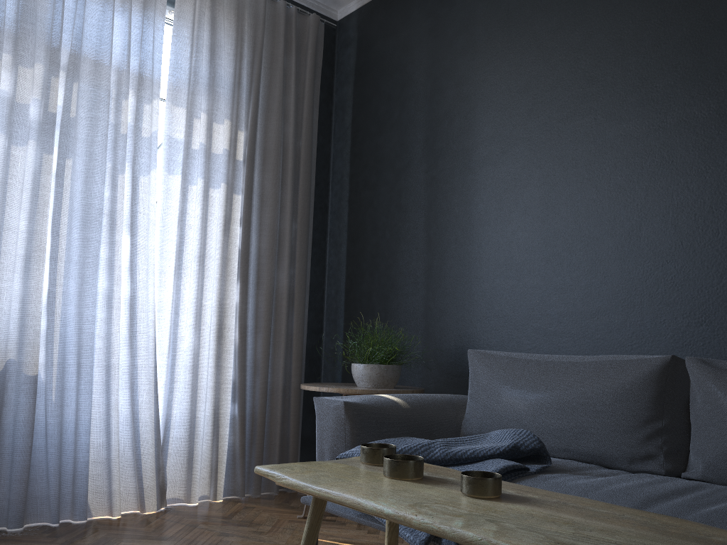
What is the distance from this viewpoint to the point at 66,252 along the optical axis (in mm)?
2766

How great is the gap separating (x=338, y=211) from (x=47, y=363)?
1906 mm

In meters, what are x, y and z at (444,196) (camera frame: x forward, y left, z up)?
(3.26, -0.42, 0.44)

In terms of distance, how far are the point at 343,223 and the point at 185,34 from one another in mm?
1372

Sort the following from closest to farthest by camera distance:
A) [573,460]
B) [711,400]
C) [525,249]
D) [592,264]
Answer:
[711,400] < [573,460] < [592,264] < [525,249]

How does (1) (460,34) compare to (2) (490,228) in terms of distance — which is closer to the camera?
(2) (490,228)

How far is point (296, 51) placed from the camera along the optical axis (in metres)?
3.66

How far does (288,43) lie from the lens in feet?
12.0

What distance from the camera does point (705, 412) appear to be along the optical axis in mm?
1873

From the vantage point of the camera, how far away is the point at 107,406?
282 centimetres

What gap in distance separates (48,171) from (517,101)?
7.01ft

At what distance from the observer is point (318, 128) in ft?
13.1

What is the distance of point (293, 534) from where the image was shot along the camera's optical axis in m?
2.64

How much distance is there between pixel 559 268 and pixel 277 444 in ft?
5.73

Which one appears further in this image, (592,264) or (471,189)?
(471,189)

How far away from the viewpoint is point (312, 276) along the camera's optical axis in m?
3.90

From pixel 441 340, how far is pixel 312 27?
6.64ft

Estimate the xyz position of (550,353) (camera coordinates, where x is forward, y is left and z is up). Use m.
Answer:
(2.70, -0.80, -0.30)

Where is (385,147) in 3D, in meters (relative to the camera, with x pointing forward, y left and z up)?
(3.66, -0.13, 0.79)

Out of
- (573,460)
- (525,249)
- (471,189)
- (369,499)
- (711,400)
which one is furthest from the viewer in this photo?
(471,189)

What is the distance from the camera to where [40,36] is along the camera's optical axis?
280 centimetres

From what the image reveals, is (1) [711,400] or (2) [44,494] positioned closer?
(1) [711,400]

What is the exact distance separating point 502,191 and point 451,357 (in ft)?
2.77
